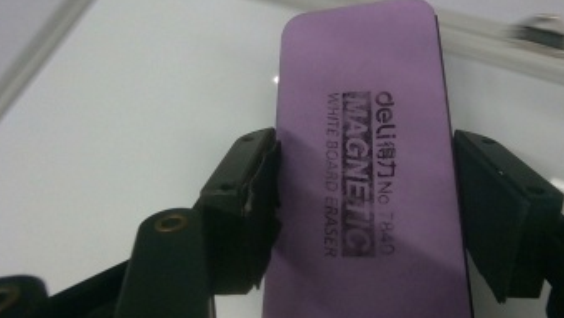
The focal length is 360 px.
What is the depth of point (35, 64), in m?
0.182
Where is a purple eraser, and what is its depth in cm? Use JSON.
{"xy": [365, 280], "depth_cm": 7.7}
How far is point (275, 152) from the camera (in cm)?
8.8
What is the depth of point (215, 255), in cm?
7.1
